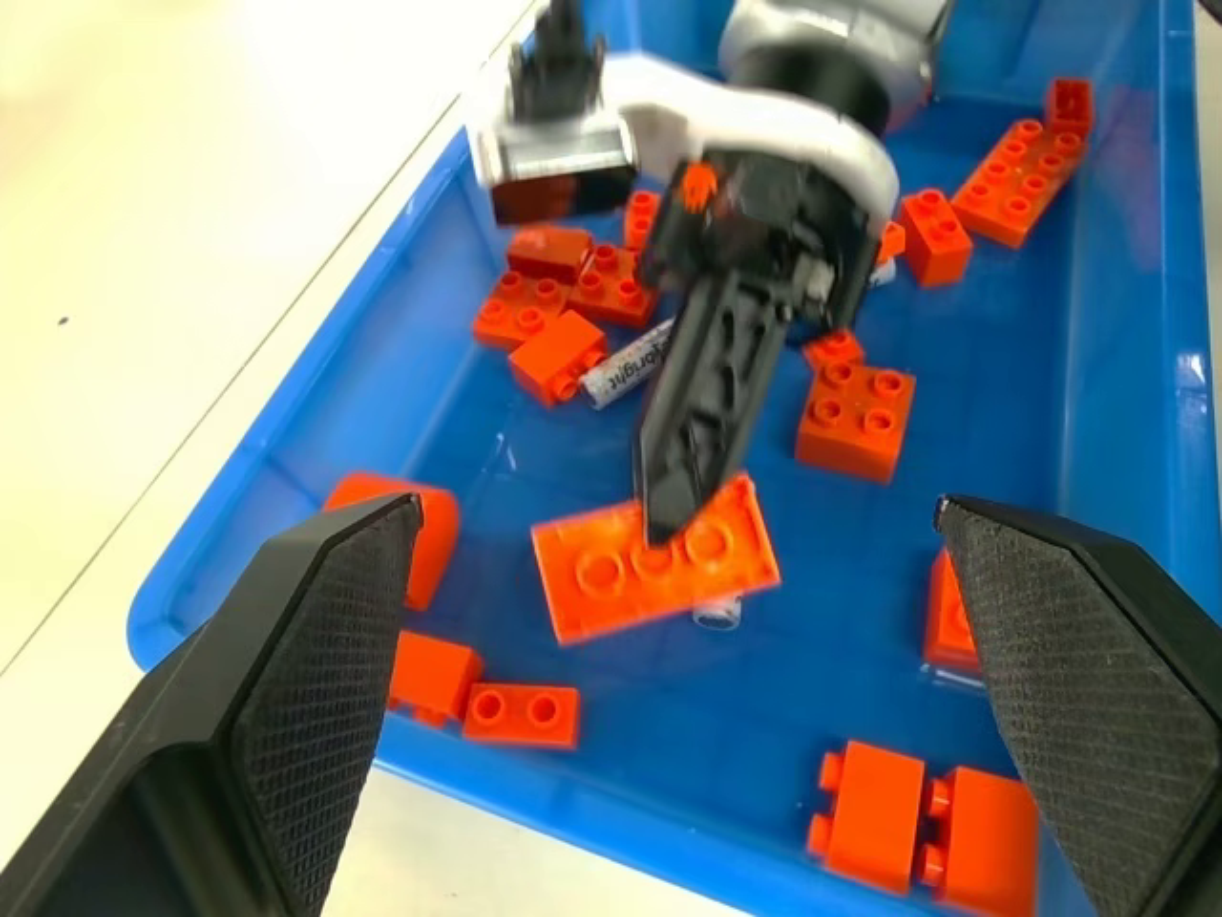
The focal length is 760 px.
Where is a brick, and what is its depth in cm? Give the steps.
Location: (653, 554)
Endpoints: (544, 587), (766, 531)
Size in pixels = √((766 - 544)² + (587 - 531)²) = 229 px
Physical size ≈ 5.5 cm
Distance = focal length × physical size / size in pixels = 760 × 5.5 / 229 = 18.3 cm
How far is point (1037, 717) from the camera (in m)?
0.08
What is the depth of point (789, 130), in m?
0.17
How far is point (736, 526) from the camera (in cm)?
18.5
